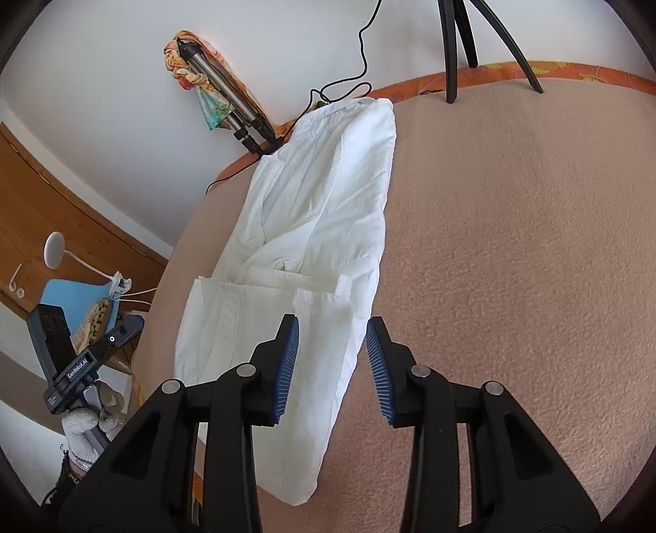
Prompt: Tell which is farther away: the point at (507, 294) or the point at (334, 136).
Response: the point at (334, 136)

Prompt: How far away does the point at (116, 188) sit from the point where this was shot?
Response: 38.4 inches

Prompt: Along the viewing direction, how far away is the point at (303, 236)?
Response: 9.8 inches

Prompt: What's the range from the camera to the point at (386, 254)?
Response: 8.5 inches

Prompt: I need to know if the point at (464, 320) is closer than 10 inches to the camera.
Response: yes

